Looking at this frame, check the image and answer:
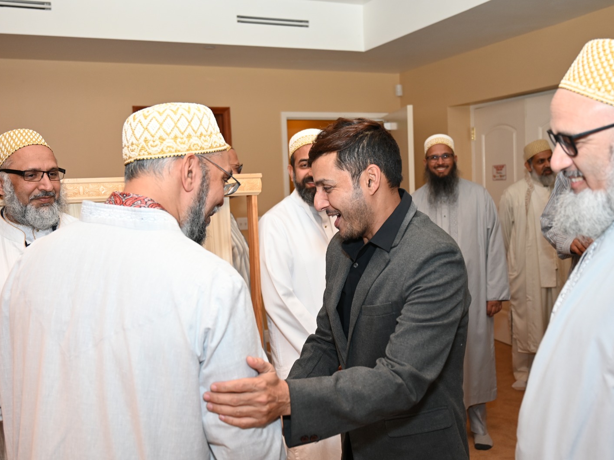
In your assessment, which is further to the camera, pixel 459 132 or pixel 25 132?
pixel 459 132

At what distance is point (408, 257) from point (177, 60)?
15.2 ft

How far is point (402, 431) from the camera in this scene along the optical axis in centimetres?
144

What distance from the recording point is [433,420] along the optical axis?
1443mm

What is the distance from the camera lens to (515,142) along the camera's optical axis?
5284mm

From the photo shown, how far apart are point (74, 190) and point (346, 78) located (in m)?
4.31

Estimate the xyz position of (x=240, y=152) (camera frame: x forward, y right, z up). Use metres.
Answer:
(5.94, -0.71, 0.84)

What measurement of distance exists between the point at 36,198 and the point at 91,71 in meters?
3.31

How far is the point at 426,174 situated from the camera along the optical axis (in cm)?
411

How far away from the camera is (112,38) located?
4510mm

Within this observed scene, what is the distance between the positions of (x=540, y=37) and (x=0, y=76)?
481 cm

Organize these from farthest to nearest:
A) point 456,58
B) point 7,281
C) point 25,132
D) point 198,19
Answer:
point 456,58, point 198,19, point 25,132, point 7,281

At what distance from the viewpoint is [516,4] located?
3.96 meters

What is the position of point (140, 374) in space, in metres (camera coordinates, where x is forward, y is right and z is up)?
(1.07, -0.32, -0.28)

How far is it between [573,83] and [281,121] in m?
5.06

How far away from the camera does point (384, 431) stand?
57.7 inches

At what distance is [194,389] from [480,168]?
17.3 ft

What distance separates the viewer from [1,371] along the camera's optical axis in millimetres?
1285

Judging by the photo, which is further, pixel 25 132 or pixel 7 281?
pixel 25 132

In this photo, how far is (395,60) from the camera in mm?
5863

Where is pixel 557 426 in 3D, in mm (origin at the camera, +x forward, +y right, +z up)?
(1092, 502, -394)

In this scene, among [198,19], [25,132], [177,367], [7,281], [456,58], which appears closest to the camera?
[177,367]

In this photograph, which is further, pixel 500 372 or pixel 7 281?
pixel 500 372
